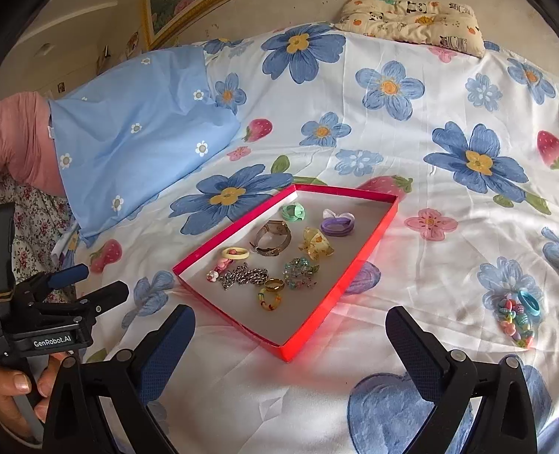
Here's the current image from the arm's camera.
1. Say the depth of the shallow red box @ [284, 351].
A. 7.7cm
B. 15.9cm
B. 15.9cm
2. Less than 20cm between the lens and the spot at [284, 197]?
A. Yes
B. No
B. No
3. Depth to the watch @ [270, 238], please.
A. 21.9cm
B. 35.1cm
B. 35.1cm
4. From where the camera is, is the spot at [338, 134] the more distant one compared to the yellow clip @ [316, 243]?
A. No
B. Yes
B. Yes
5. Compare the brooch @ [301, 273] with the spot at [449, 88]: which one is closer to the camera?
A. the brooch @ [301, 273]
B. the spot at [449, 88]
A. the brooch @ [301, 273]
